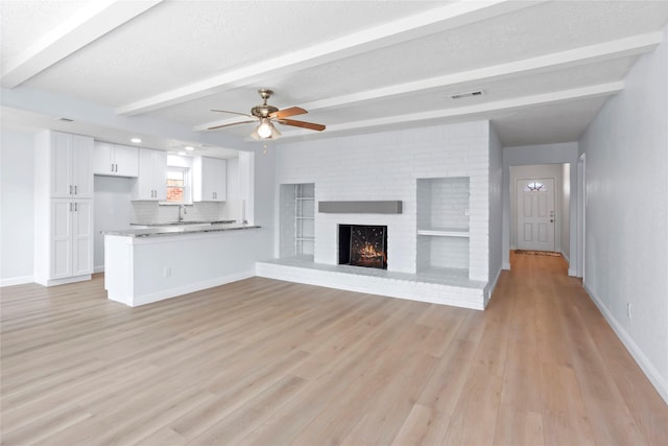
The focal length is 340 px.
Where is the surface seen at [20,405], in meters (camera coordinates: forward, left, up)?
(2.11, 1.92, -1.12)

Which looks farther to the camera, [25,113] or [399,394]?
[25,113]

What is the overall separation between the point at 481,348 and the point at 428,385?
0.92 m

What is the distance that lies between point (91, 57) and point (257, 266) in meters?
3.95

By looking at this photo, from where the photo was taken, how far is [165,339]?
10.5 feet

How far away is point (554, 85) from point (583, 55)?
0.82 m

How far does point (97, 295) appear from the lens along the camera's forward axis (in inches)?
187

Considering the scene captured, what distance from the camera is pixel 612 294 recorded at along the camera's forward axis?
3658 millimetres

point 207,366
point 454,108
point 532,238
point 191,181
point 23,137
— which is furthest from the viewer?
point 532,238

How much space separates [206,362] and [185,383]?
1.11 feet

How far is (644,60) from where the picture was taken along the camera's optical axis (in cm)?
271

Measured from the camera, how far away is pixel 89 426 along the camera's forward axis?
1.91m

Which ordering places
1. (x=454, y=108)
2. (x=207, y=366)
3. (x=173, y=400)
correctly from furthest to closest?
(x=454, y=108)
(x=207, y=366)
(x=173, y=400)

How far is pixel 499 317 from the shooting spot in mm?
3914

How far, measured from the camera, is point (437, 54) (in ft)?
9.21

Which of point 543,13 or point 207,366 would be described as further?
point 207,366

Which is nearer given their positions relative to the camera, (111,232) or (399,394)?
(399,394)

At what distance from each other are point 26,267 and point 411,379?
20.3ft

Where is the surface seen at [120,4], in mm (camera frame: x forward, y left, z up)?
(2008, 1244, 1271)

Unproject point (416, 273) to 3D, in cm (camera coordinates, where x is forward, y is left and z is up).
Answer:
(518, -125, -75)

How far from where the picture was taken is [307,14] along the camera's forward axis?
2.22 m

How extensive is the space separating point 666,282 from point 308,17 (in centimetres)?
295

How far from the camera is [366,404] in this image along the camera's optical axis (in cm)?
216
